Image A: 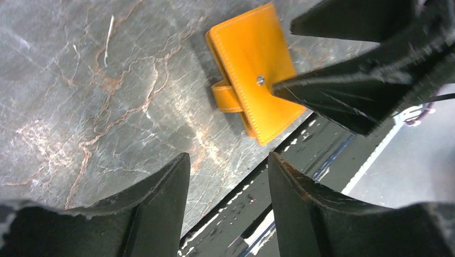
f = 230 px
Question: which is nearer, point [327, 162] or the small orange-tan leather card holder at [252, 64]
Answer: That would be the small orange-tan leather card holder at [252, 64].

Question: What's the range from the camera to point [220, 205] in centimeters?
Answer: Maybe 21.9cm.

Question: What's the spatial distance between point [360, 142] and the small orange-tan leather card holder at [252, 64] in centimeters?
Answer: They're about 21.6cm apart.

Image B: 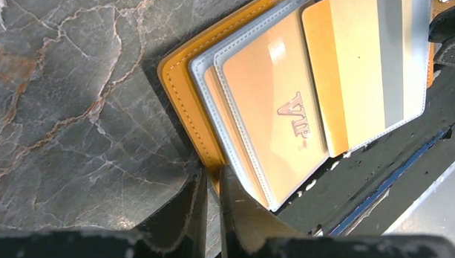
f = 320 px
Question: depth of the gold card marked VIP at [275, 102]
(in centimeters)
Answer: The camera is 14.3cm from the gold card marked VIP at [275, 102].

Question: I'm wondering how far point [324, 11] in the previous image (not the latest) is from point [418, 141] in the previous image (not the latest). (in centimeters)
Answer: I'd say 35.3cm.

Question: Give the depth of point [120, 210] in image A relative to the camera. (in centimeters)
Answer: Roughly 6.4cm.

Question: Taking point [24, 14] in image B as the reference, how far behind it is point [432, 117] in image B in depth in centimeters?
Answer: Estimated 15.7cm.

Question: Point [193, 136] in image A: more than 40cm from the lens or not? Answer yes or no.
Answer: No.

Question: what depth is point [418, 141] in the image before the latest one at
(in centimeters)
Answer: Roughly 40.5cm from the viewpoint.

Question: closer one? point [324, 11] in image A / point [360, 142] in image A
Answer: Should be point [324, 11] in image A.

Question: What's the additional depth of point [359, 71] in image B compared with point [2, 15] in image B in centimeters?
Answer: About 6.5cm further away.

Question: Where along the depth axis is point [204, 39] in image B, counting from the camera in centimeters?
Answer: It's 12.2cm away.

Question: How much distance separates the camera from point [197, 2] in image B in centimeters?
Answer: Its depth is about 12.0cm.

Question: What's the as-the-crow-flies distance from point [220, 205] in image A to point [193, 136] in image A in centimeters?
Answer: About 7.4cm, straight-line.

